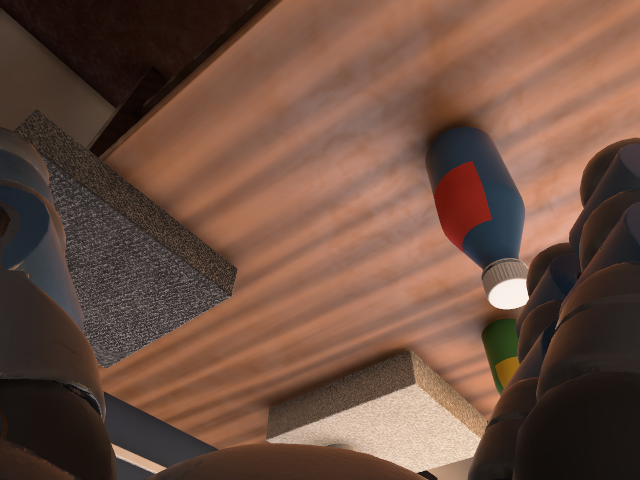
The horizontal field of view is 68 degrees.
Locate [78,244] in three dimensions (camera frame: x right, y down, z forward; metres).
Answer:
(-0.247, 0.005, 0.481)

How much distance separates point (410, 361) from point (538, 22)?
43.9 centimetres

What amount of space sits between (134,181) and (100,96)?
883 millimetres

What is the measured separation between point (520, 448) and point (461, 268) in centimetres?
52.0

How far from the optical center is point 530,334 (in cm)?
10.4

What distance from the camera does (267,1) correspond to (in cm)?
86.2

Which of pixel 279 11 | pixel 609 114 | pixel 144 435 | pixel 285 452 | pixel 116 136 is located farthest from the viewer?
pixel 116 136

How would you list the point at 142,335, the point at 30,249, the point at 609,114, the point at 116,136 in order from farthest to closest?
the point at 116,136 > the point at 142,335 > the point at 609,114 > the point at 30,249

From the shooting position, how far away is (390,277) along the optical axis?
567mm

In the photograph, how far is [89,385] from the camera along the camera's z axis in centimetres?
6.5

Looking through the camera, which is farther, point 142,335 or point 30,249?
point 142,335

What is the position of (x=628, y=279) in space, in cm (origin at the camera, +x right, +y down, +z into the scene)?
(4.2, 0.5, 6.5)

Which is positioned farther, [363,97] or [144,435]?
[144,435]

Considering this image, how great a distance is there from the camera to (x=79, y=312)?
9.1cm

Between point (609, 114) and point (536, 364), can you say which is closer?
point (536, 364)

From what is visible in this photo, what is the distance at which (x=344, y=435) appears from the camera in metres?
0.717

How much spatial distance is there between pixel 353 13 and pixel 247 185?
19.4 cm

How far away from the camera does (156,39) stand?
1125mm

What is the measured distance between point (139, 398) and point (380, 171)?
1.851 feet

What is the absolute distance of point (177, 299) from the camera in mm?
534

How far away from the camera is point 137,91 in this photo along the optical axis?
3.493ft

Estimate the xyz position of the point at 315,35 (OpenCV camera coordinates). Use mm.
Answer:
(-4, -167, 384)

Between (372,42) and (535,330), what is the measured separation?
0.337 metres
